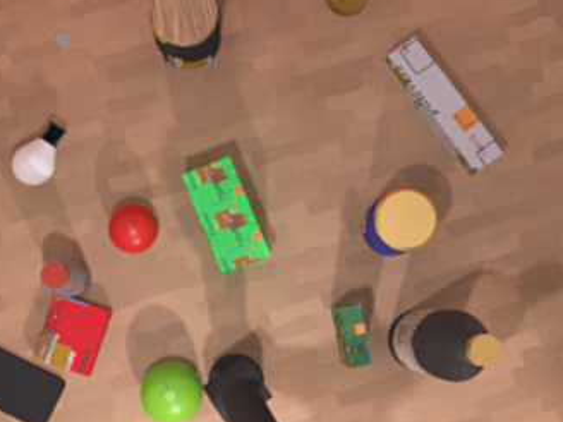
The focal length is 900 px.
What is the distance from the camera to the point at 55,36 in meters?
1.159

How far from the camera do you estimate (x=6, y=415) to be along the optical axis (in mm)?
1105

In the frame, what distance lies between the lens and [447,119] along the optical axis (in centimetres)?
114.4

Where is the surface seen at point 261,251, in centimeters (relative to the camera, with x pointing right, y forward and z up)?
(-2.4, 107.1, -4.8)

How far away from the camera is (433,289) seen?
1.157 m

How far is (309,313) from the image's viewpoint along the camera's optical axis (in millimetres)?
1143

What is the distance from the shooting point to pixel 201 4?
106.3cm

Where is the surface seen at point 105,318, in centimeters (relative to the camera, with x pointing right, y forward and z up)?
(-21.8, 110.2, -13.3)

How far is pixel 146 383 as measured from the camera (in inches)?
41.97

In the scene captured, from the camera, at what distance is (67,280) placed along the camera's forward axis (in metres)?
1.006

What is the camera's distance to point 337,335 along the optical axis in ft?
3.704

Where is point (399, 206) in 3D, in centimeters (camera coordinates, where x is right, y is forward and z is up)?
(13.7, 105.4, 0.5)
